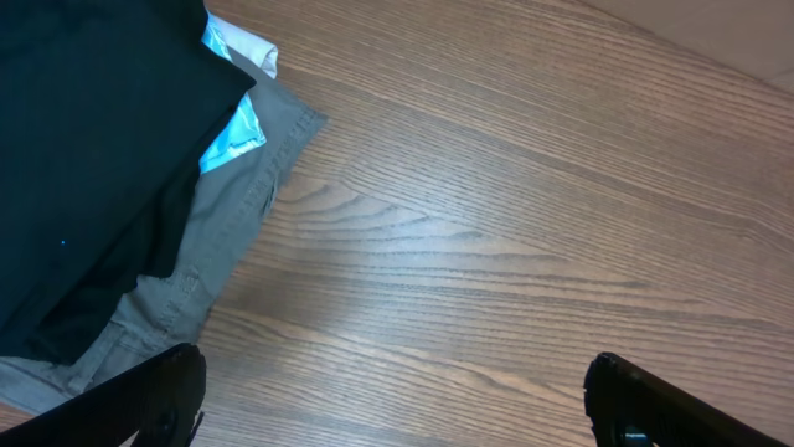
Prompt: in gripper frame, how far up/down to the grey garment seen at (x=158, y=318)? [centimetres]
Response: 10.0 centimetres down.

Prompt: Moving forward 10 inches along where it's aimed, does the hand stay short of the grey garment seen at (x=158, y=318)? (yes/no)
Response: No.

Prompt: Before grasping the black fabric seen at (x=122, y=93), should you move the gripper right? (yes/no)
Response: No.

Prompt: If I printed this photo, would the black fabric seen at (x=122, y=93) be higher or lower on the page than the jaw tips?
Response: Higher.

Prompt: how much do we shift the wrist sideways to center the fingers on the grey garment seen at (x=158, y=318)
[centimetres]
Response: 15.9 centimetres to the left.

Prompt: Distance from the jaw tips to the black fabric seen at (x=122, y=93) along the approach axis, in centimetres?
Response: ~14.9 centimetres.

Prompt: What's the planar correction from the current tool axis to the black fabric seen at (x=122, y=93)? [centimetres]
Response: 14.6 centimetres to the left; 4.1 centimetres up.

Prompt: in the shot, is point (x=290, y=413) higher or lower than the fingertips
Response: Lower.

